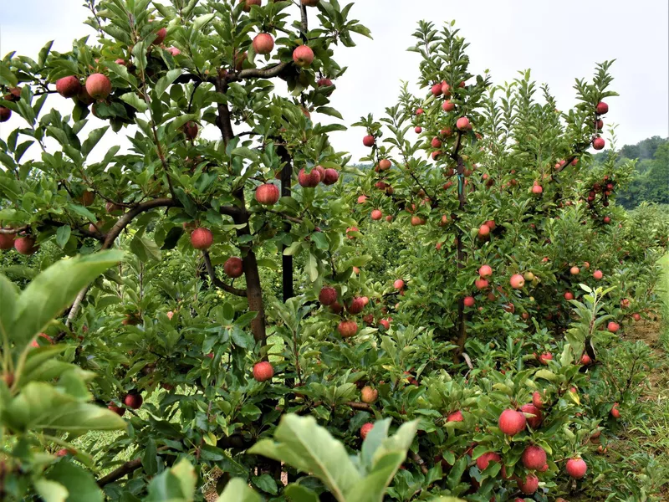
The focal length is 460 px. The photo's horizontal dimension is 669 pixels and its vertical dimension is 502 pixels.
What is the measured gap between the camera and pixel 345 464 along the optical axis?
47cm

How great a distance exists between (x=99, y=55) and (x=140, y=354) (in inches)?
40.9

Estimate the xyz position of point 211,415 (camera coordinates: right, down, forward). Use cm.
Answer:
(-38, 51, 142)

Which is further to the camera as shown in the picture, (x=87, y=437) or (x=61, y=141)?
(x=87, y=437)

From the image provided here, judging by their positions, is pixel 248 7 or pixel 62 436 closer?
pixel 248 7

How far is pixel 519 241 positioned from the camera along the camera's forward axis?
3529mm

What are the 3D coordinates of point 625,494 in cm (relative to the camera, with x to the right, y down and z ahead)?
(143, 120, 226)

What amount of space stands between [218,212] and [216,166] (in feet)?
0.90

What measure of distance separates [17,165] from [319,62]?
3.37ft

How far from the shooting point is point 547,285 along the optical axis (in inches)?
167

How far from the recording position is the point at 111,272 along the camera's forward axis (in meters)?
1.52

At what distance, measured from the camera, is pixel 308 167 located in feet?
5.13

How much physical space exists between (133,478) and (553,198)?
14.3ft

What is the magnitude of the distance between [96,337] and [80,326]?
0.10 m

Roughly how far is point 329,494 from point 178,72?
4.58 ft

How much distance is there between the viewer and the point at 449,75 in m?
3.11

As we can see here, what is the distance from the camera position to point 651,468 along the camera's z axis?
94.5 inches

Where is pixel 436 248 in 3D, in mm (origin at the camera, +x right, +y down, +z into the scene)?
(771, -16, 3488)

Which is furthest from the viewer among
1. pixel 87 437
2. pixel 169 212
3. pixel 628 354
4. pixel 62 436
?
pixel 87 437

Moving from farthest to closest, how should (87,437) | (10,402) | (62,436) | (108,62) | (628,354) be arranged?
(87,437)
(628,354)
(62,436)
(108,62)
(10,402)

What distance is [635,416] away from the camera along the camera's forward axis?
2.98 m

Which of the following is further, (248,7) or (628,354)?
(628,354)

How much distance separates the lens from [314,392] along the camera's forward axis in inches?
57.8
